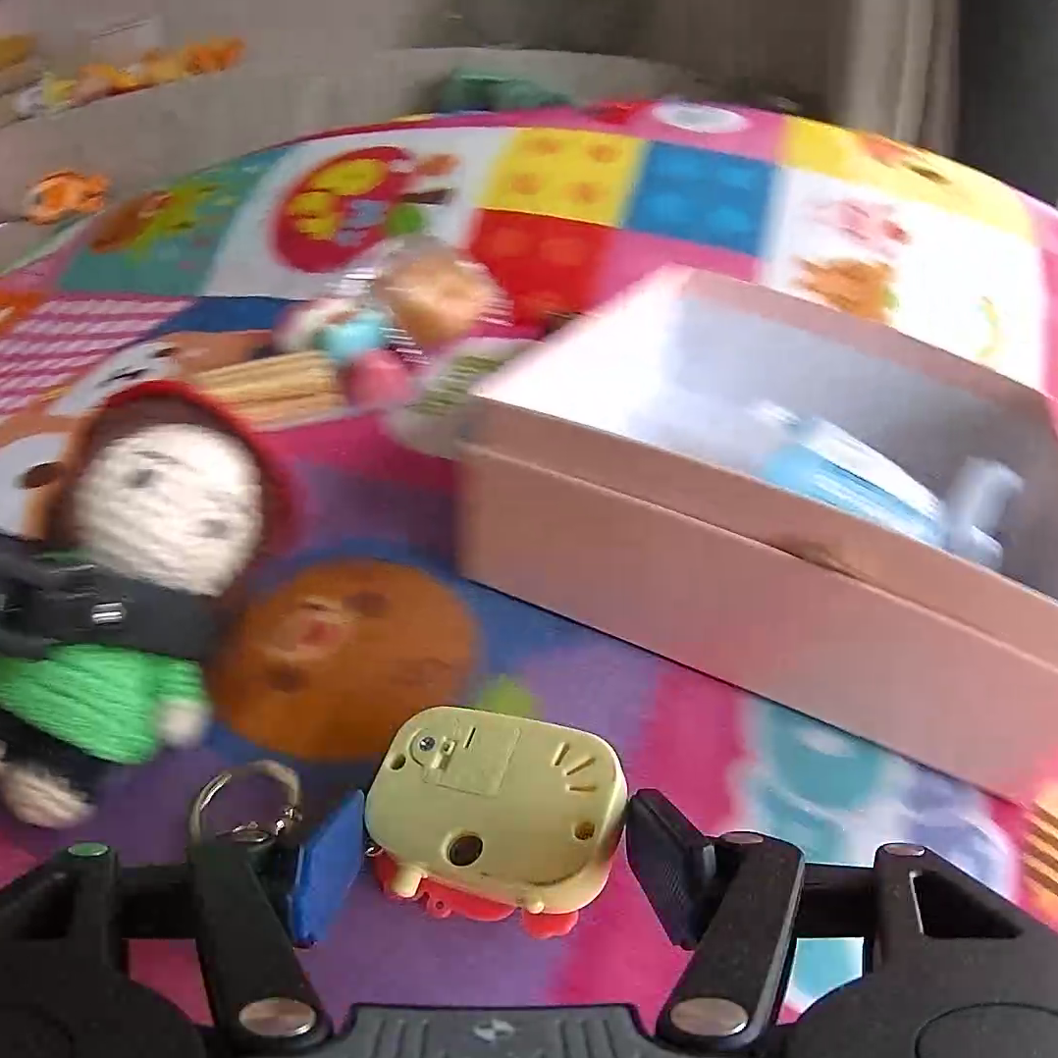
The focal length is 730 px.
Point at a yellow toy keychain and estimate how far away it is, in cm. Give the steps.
Location: (499, 802)
Edges: (368, 791), (617, 846)
Apparent span = √((617 − 368)² + (846 − 791)²) = 255 px
Real span ≈ 4.8 cm
Depth = focal length × real span / apparent span = 730 × 4.8 / 255 = 13.7 cm
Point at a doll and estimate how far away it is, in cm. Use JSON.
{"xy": [160, 498], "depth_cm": 17.5}
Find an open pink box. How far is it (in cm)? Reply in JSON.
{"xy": [778, 615], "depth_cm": 19.2}
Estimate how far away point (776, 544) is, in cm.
18.1
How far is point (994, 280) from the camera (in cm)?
36.9
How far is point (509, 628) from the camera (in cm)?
23.1
